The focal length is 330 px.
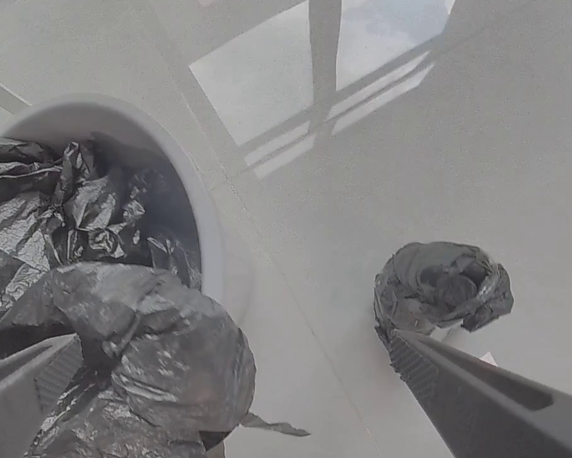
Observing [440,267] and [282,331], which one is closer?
[440,267]

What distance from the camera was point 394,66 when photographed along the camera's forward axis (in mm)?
417

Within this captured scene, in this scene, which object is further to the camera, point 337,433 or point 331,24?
point 331,24

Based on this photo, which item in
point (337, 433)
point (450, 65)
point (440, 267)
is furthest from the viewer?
point (450, 65)

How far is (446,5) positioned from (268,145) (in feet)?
1.219

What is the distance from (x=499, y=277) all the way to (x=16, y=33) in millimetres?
926

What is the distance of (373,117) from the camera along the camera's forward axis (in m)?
0.409

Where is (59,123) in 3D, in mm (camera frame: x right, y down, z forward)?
(-148, -66, 174)

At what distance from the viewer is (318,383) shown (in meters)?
0.368

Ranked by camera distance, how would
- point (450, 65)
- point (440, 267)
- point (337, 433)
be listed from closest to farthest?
1. point (440, 267)
2. point (337, 433)
3. point (450, 65)

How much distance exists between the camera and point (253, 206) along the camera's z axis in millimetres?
404

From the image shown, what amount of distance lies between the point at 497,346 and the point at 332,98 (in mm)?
371

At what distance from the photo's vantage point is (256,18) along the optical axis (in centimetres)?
44.6

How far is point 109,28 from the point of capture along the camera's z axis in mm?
469

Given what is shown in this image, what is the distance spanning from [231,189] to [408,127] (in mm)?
243

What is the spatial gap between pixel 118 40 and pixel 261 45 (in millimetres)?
265

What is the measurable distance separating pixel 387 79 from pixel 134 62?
1.301ft

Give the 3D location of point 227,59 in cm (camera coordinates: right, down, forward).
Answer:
(-8.3, -25.1, 43.9)

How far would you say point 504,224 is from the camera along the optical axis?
1.237 ft

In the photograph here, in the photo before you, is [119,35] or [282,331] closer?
[282,331]

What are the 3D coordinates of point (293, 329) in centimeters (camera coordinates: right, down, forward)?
(1.0, 11.6, 37.9)

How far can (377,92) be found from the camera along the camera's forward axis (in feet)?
1.357

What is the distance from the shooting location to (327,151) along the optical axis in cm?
40.7
